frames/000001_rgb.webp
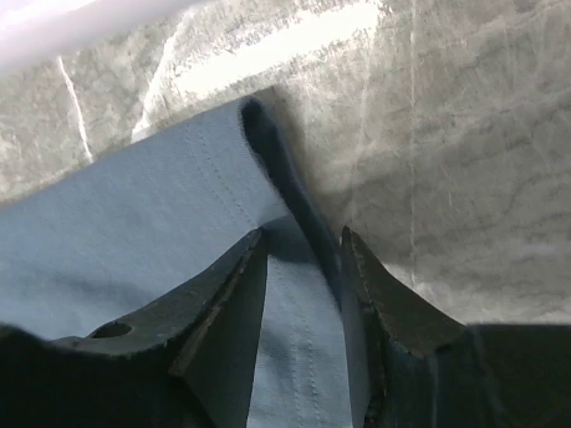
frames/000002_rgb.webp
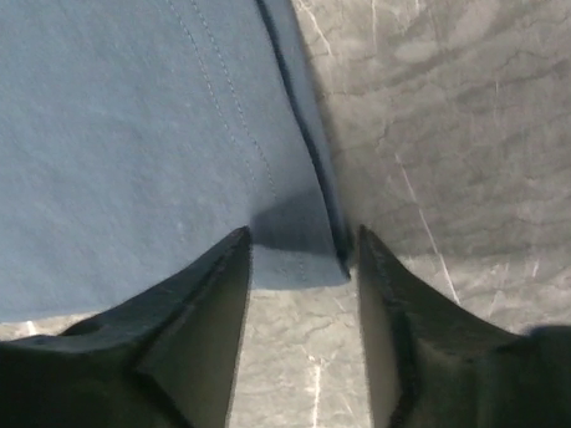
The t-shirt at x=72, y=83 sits 0.14 metres from the camera.
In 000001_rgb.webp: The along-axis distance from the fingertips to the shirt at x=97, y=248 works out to 0.02 metres.
